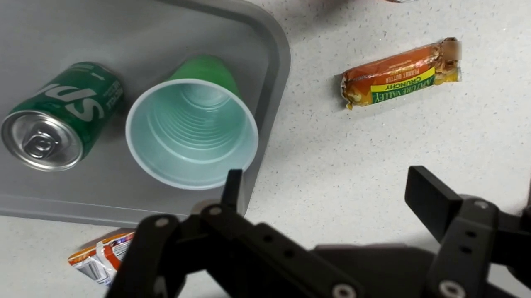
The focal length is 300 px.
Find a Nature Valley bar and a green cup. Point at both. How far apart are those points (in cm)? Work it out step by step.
Nature Valley bar: at (394, 77), depth ≈ 31.0 cm
Green cup: at (191, 133), depth ≈ 28.3 cm
Difference in the image plane ≈ 20.9 cm
Depth difference = 31.0 - 28.3 = 2.7 cm
Distance = √(difference in the image plane² + depth difference²) = √(20.9² + 2.7²) = 21.1 cm
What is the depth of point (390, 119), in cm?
36.9
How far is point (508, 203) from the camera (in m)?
0.474
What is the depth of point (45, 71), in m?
0.297
